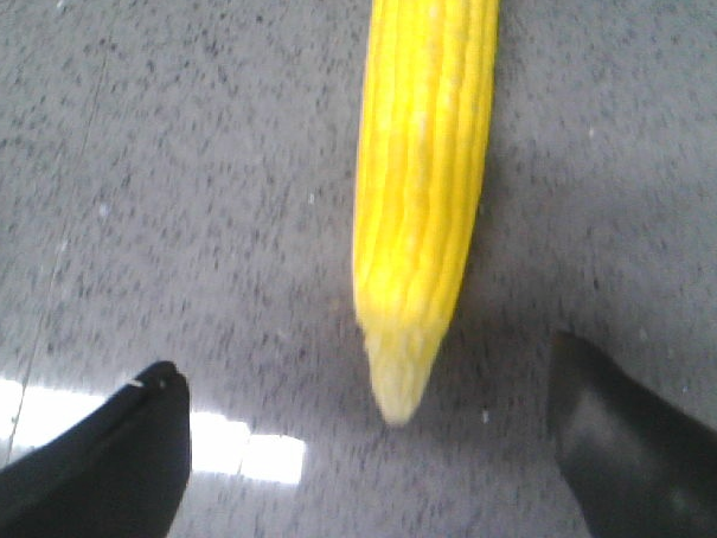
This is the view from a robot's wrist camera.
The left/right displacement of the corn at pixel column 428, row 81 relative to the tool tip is two centimetres right.
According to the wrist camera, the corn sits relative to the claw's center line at five centimetres up.
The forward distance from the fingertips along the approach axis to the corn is twelve centimetres.
